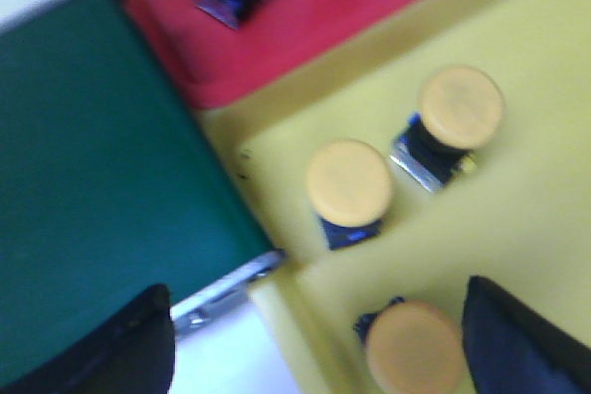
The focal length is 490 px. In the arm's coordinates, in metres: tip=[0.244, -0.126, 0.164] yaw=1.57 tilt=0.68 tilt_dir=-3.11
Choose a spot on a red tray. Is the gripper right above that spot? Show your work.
Red tray: pixel (217, 64)
Where the gripper would land: (334, 333)
Offset right in the image ≈ -0.068 m
Offset up in the image ≈ 0.160 m
Image right, in the arm's axes = (cos(yaw), sin(yaw)) = (cos(1.57), sin(1.57)) = (0.001, 1.000)
Image up, in the arm's axes = (-sin(yaw), cos(yaw)) = (-1.000, 0.001)
Move = offset right * image right + offset up * image up = -0.068 * (0.001, 1.000) + 0.160 * (-1.000, 0.001) = (-0.160, -0.068) m
Goal = tip + move = (0.244, -0.126) + (-0.160, -0.068) = (0.084, -0.194) m
Length of the move = sqrt((-0.160)^2 + (-0.068)^2) = 0.174 m
Lined up (within 0.02 m)? 0.174 >= 0.02, so no
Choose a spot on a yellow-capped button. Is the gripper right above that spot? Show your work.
Yellow-capped button: pixel (350, 188)
Where the gripper would land: (334, 333)
Offset right in the image ≈ 0.009 m
Offset up in the image ≈ 0.057 m
Image right, in the arm's axes = (cos(yaw), sin(yaw)) = (cos(1.57), sin(1.57)) = (0.001, 1.000)
Image up, in the arm's axes = (-sin(yaw), cos(yaw)) = (-1.000, 0.001)
Move = offset right * image right + offset up * image up = 0.009 * (0.001, 1.000) + 0.057 * (-1.000, 0.001) = (-0.057, 0.009) m
Goal = tip + move = (0.244, -0.126) + (-0.057, 0.009) = (0.187, -0.117) m
Length of the move = sqrt((-0.057)^2 + 0.009^2) = 0.058 m
Lined up (within 0.02 m)? 0.058 >= 0.02, so no
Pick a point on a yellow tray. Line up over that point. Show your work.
Yellow tray: pixel (540, 221)
Where the gripper would land: (334, 333)
Offset right in the image ≈ 0.119 m
Offset up in the image ≈ 0.060 m
Image right, in the arm's axes = (cos(yaw), sin(yaw)) = (cos(1.57), sin(1.57)) = (0.001, 1.000)
Image up, in the arm's axes = (-sin(yaw), cos(yaw)) = (-1.000, 0.001)
Move = offset right * image right + offset up * image up = 0.119 * (0.001, 1.000) + 0.060 * (-1.000, 0.001) = (-0.060, 0.119) m
Goal = tip + move = (0.244, -0.126) + (-0.060, 0.119) = (0.184, -0.007) m
Length of the move = sqrt((-0.060)^2 + 0.119^2) = 0.133 m
Already lined up (within 0.02 m)? 0.133 >= 0.02, so no
